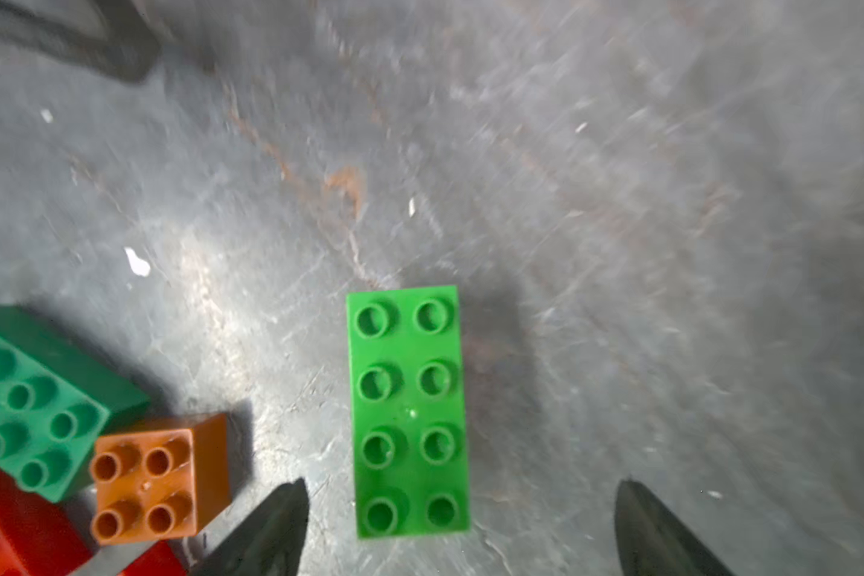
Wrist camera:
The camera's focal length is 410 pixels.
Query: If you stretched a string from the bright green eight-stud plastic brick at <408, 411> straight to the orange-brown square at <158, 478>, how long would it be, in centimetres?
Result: 8.8
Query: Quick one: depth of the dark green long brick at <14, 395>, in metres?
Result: 0.130
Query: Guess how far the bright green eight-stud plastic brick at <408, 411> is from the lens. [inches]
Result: 4.5
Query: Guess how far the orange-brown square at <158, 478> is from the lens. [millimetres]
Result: 131
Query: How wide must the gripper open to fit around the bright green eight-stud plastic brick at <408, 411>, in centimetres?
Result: 3.1
